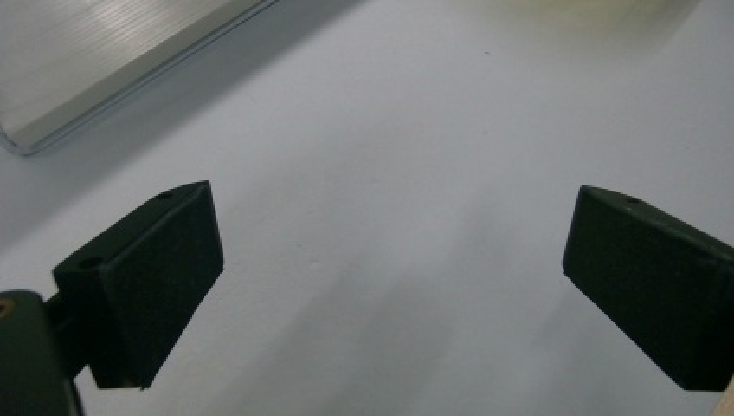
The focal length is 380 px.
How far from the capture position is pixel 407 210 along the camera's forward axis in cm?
15.5

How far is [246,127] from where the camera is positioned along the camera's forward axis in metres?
0.182

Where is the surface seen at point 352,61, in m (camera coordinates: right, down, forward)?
(-0.008, -0.078, 0.201)

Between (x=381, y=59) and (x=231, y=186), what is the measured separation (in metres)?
0.103

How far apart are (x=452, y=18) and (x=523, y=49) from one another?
0.146ft

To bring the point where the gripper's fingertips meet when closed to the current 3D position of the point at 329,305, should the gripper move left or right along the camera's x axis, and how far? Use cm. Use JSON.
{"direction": "left", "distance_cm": 2.4}

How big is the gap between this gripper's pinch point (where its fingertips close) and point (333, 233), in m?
0.047

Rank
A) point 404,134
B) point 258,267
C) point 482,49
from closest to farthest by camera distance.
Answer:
point 258,267
point 404,134
point 482,49

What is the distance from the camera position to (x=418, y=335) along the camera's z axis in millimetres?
130

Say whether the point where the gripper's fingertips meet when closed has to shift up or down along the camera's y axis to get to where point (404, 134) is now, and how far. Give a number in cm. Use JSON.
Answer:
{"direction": "up", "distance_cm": 3.6}

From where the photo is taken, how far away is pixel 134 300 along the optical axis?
65 millimetres

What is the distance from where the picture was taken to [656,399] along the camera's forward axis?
0.116 metres

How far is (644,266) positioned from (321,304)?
99mm

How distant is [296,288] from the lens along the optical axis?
141 millimetres

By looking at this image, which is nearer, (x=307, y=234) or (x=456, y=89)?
(x=307, y=234)

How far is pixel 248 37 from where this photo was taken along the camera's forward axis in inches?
8.50

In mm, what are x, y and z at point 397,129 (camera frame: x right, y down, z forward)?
(14, -37, 176)

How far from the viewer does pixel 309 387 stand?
0.124m

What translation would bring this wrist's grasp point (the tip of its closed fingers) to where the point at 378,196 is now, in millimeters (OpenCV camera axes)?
(-5, -7, 47)

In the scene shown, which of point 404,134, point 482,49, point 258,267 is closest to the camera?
point 258,267

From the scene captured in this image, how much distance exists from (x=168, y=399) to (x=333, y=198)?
0.093 meters

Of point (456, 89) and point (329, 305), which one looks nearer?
point (329, 305)

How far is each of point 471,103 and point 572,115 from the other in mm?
46

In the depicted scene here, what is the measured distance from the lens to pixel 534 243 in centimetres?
14.4

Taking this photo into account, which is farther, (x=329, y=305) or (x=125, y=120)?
(x=125, y=120)

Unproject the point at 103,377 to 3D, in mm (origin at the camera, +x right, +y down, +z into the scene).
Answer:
(-46, 29, 65)

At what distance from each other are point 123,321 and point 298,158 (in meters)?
0.117
